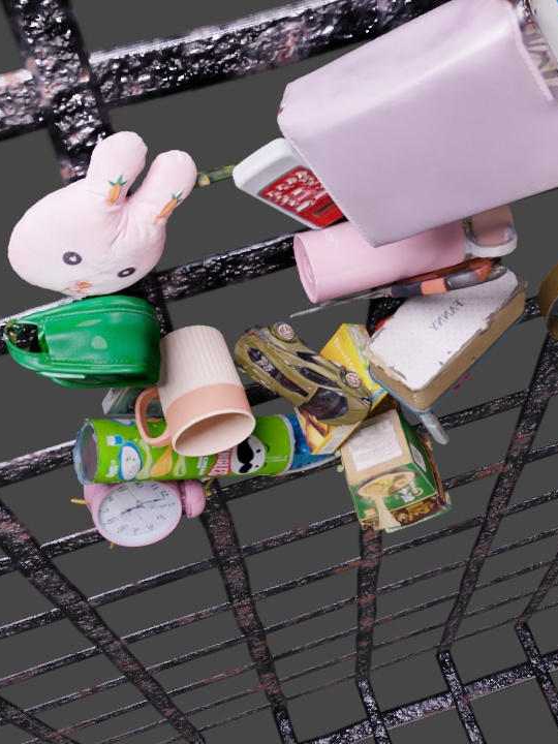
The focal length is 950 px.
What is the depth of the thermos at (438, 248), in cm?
87.1
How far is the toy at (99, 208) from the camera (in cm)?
73.6
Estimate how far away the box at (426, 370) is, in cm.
110.4
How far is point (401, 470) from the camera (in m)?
1.071
